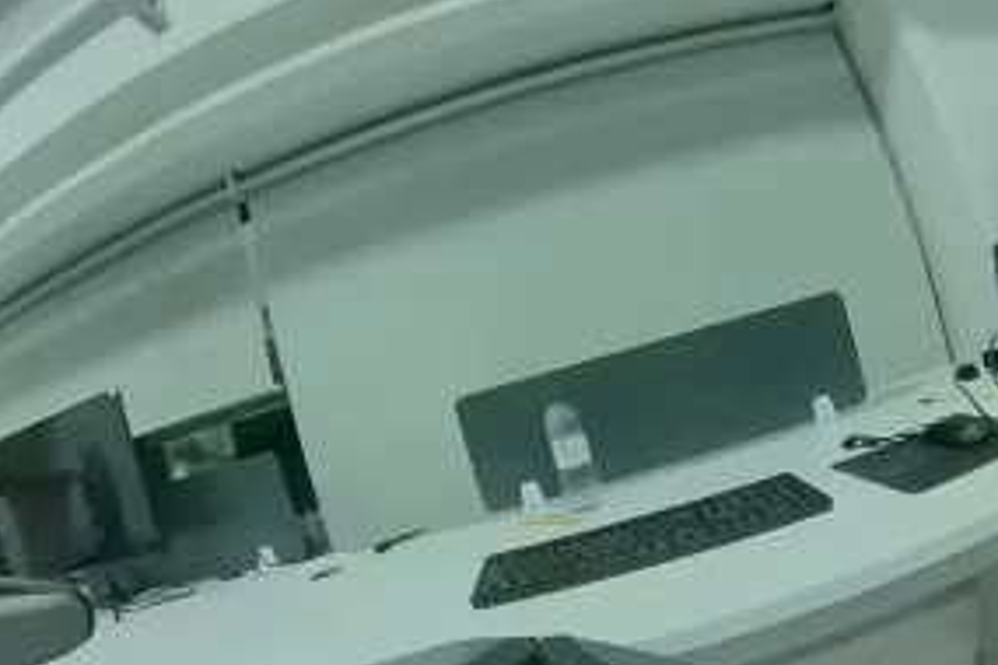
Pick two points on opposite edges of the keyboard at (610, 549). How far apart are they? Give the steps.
Real span: about 44.0 cm
Opposite edges: (474, 588), (822, 491)
Span in the image = sqrt((822 - 474)^2 + (588 - 491)^2) = 361 px
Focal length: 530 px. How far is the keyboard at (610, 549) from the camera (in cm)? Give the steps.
Depth = focal length * real span / span in the image = 530 * 44.0 / 361 = 64.6 cm
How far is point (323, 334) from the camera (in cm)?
132.7
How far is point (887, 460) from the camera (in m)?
0.65
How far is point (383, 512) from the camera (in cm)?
130.9
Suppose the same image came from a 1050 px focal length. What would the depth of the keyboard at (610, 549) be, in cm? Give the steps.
Depth = focal length * real span / span in the image = 1050 * 44.0 / 361 = 128.0 cm
